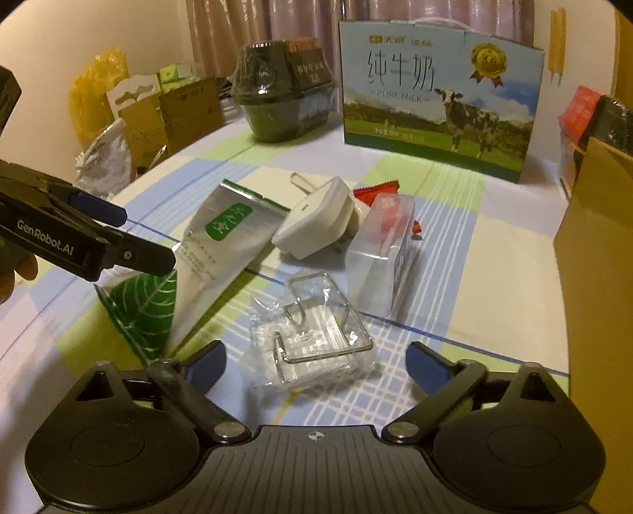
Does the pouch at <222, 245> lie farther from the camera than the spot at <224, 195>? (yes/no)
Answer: no
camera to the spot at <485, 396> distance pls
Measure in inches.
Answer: 3.1 in
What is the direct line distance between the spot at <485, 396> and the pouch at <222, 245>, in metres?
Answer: 0.205 m
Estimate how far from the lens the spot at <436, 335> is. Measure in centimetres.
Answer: 19.2 cm
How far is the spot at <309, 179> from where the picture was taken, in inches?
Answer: 14.1 in
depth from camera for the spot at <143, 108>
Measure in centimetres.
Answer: 86.7 cm
